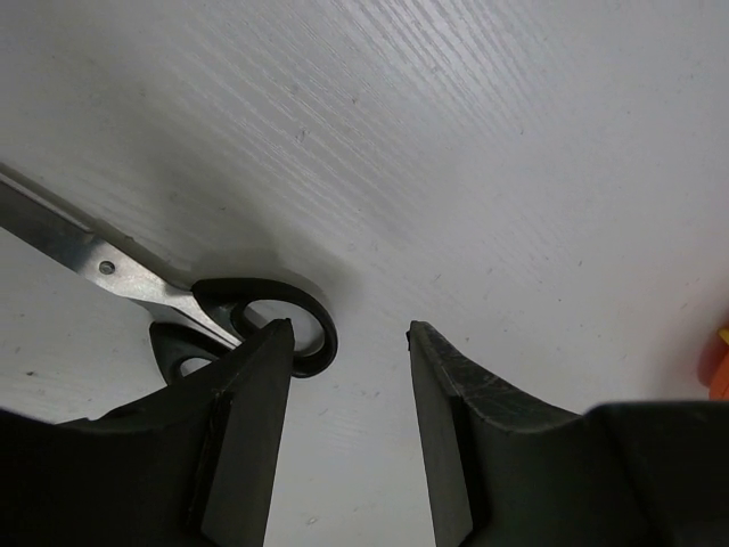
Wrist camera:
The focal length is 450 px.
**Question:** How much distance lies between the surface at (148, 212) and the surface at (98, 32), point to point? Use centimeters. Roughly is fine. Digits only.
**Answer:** 5

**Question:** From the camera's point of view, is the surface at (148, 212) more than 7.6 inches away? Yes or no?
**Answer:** no

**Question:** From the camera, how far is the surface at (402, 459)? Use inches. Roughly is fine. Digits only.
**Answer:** 10

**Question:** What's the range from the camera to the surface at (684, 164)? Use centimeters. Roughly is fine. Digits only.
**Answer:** 19

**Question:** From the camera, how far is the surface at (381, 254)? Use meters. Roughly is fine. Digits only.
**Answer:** 0.17

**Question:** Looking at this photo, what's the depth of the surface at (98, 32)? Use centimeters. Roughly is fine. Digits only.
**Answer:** 10

